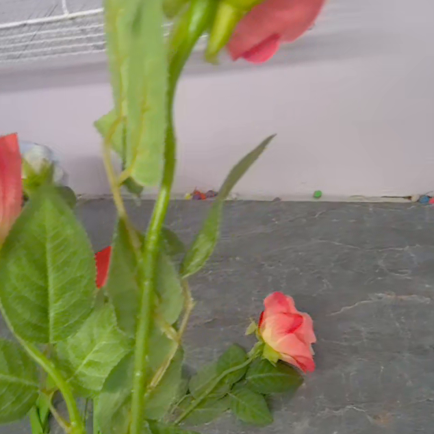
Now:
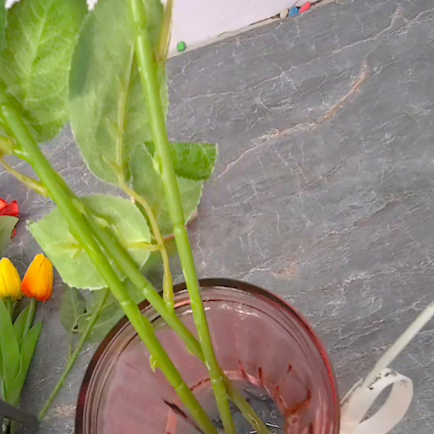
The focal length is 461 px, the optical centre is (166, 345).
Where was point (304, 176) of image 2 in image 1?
[412, 341]
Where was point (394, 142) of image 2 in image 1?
out of view
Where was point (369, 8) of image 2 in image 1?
out of view
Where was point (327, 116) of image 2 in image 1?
out of view
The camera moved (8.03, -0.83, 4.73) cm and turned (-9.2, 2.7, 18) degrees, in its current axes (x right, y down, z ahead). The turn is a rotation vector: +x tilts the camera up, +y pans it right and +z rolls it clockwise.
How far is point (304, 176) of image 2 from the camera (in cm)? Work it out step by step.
Same point in image 1: (412, 341)
Lens distortion: small, but non-square pixels can throw off triangulation
Depth ≈ 43.7 cm
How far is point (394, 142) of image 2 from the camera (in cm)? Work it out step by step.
Same point in image 1: out of view, so can't triangulate
Depth ≈ 41.7 cm
